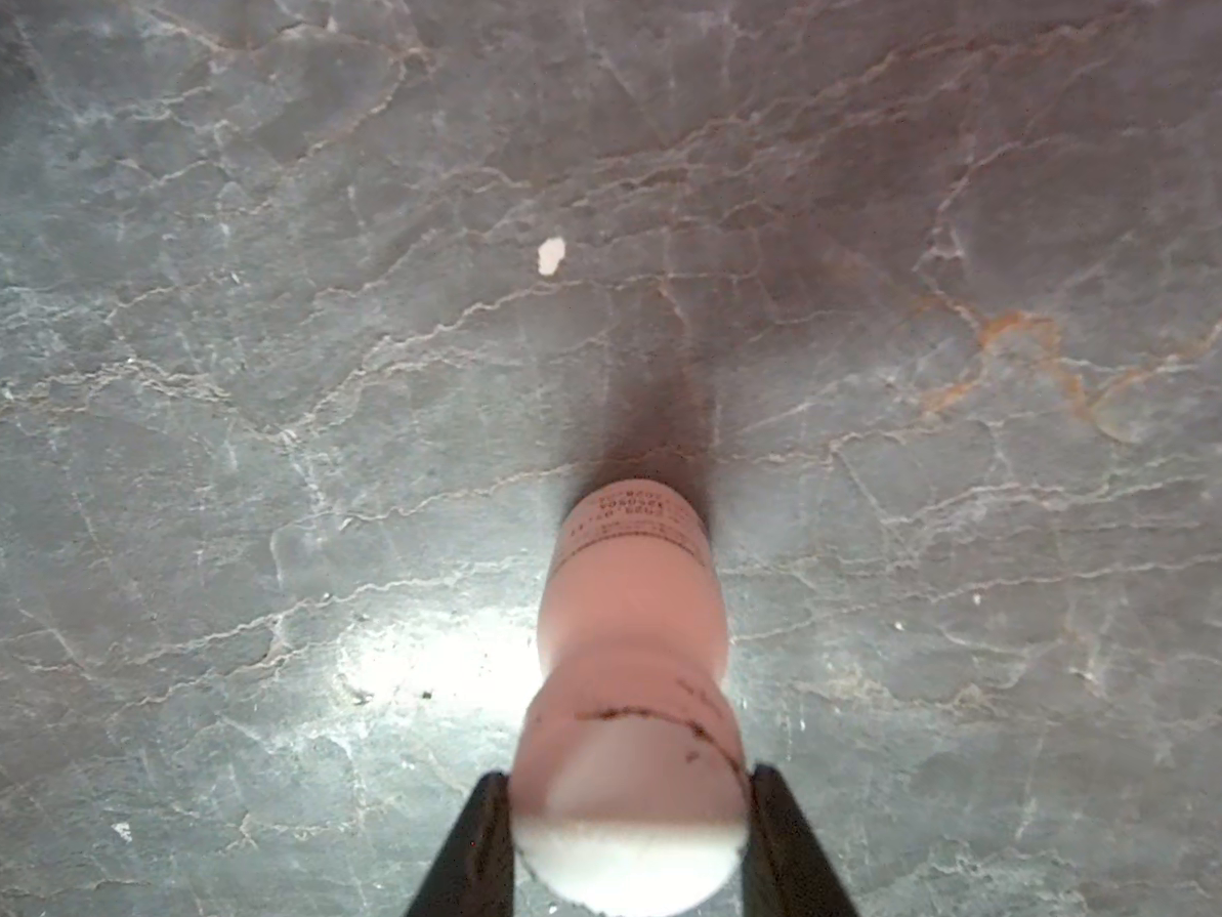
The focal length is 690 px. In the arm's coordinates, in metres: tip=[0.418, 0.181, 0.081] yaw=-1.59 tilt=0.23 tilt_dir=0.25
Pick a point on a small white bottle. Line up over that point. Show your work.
Small white bottle: pixel (629, 592)
Going straight down, the gripper lands at: (609, 818)
Offset right in the image ≈ 0.003 m
Offset up in the image ≈ 0.019 m
Image right, in the arm's axes = (cos(yaw), sin(yaw)) = (cos(-1.59), sin(-1.59)) = (-0.019, -1.000)
Image up, in the arm's axes = (-sin(yaw), cos(yaw)) = (1.000, -0.019)
Move = offset right * image right + offset up * image up = 0.003 * (-0.019, -1.000) + 0.019 * (1.000, -0.019) = (0.019, -0.003) m
Goal = tip + move = (0.418, 0.181) + (0.019, -0.003) = (0.437, 0.178) m
Length of the move = sqrt(0.019^2 + (-0.003)^2) = 0.019 m
Lined up already (within 0.02 m)? 0.019 < 0.02, so yes
